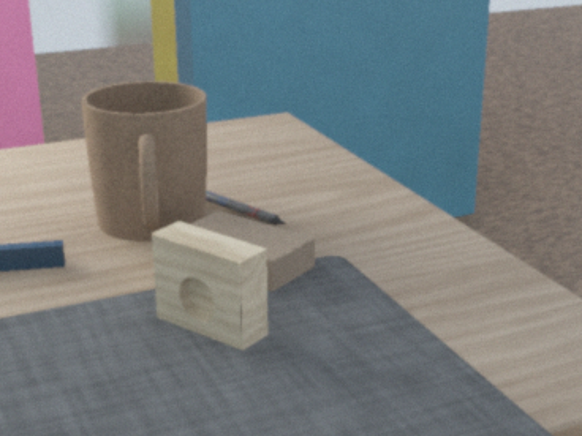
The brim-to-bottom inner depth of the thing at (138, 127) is 3.2 in.
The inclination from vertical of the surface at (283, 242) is 89°.
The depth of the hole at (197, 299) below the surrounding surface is 0.3 in.
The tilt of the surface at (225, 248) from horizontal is 1°.
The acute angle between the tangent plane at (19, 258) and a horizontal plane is 90°.
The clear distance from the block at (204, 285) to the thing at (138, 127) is 2.3 in.
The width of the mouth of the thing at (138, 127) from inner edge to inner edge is 3.0 in.
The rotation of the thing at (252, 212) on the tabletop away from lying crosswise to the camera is 43°.
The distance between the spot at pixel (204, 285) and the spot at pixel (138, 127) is 5.5 in.
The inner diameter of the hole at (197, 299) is 1.0 in.
